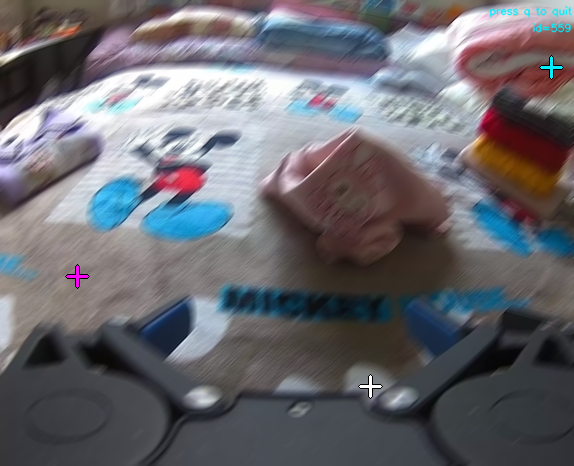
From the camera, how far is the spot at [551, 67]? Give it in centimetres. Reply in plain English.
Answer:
70.1 centimetres or so.
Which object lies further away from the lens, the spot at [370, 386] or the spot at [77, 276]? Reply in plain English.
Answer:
Farther: the spot at [77, 276]
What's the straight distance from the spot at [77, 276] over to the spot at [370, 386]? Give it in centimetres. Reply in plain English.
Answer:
approx 32.4 centimetres
